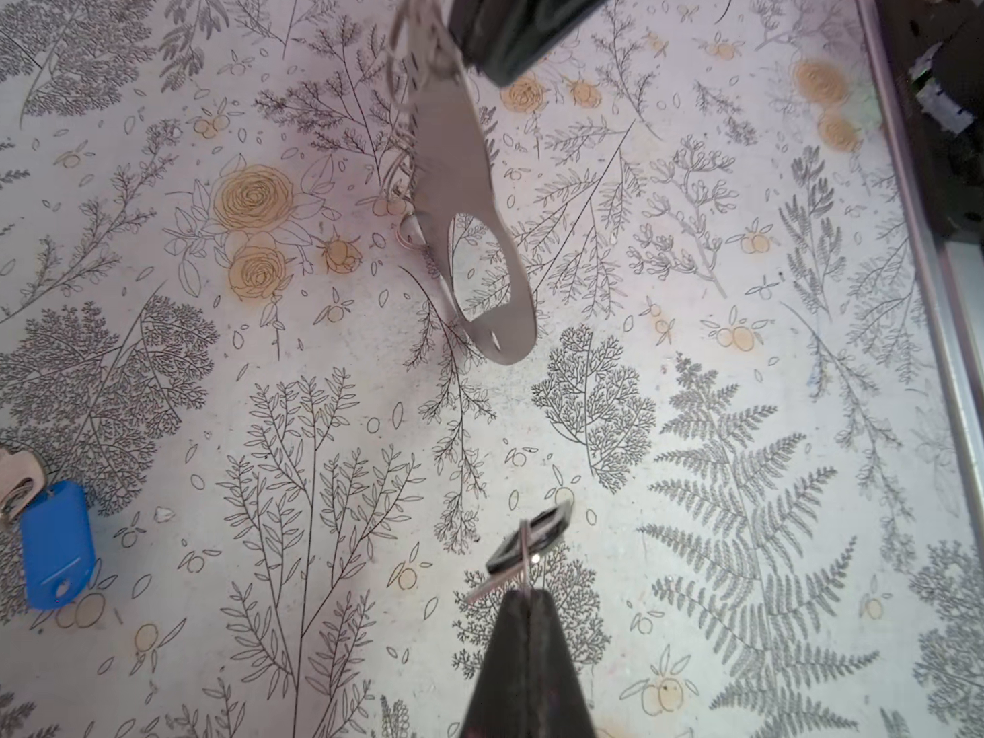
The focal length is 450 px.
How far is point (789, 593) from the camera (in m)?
0.199
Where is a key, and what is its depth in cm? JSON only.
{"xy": [13, 484], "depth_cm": 18.0}
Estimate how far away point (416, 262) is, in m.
0.232
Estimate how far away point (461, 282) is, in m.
0.231
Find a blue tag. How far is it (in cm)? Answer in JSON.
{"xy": [53, 523], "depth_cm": 17.2}
